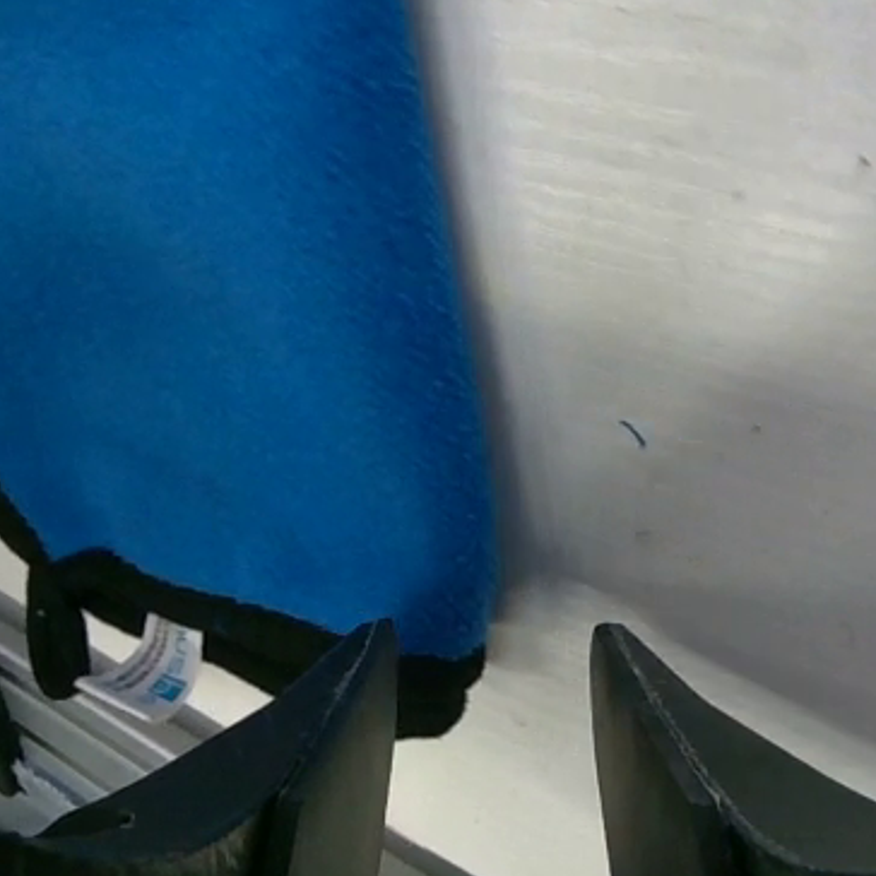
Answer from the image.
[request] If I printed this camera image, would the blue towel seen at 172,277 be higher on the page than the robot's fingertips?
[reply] yes
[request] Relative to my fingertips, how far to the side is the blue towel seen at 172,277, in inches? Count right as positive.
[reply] -2.1
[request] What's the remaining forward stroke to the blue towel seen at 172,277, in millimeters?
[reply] 50
